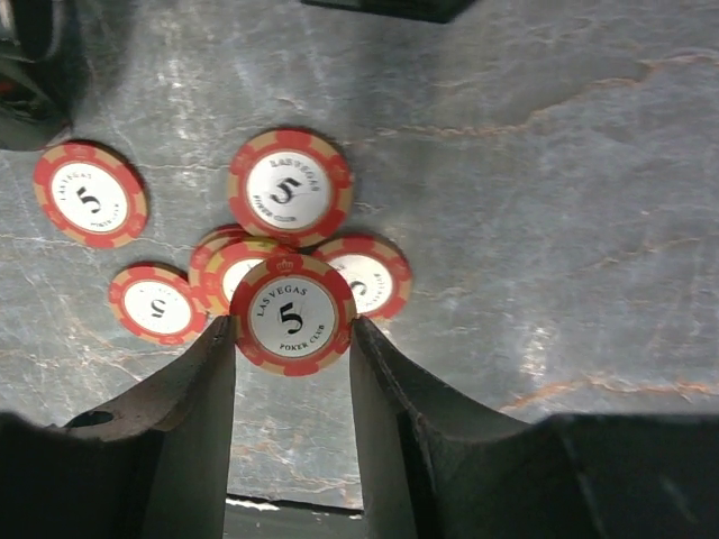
* **estimated width of the top chip at pixel (290, 176):** 4.0 cm.
* **Distance (the red poker chip at pixel (293, 302), the top chip at pixel (290, 176)):** 4.0 cm.
* **the top chip at pixel (290, 176) observed depth:** 15.3 cm.
